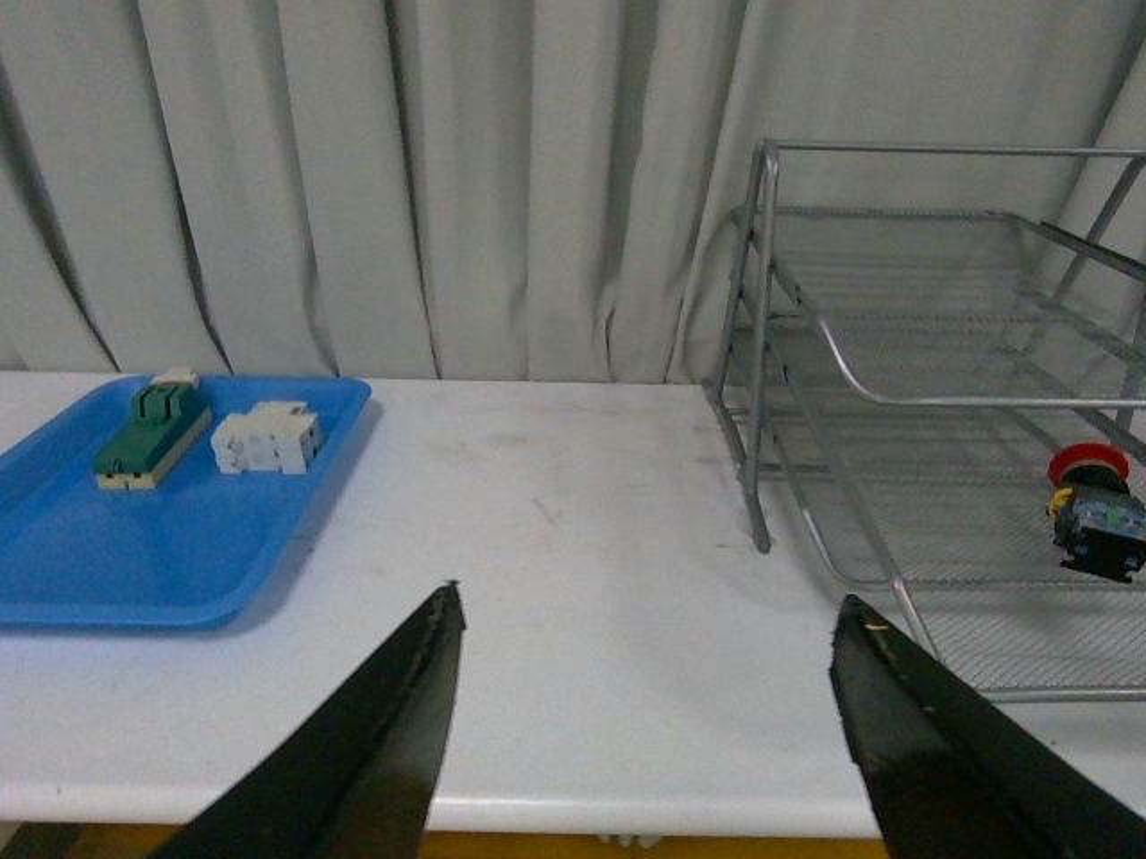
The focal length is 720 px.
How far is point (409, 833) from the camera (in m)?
0.082
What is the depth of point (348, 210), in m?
0.638
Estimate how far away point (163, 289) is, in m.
0.688
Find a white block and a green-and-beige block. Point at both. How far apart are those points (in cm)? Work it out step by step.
White block: at (265, 439), depth ≈ 58.1 cm
Green-and-beige block: at (149, 435), depth ≈ 59.6 cm
Offset in the image plane ≈ 10.6 cm
Depth offset = 59.6 - 58.1 = 1.5 cm
Straight-line distance = sqrt(offset in the image plane^2 + depth offset^2) = sqrt(10.6^2 + 1.5^2) = 10.7 cm
